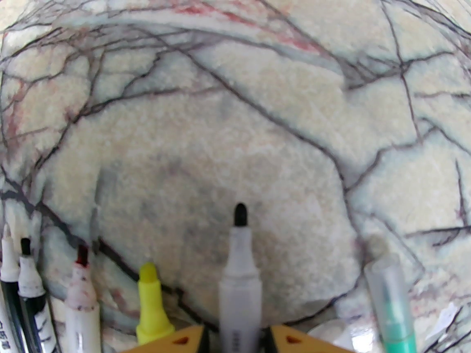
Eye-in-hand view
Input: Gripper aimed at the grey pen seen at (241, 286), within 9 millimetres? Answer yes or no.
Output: No.
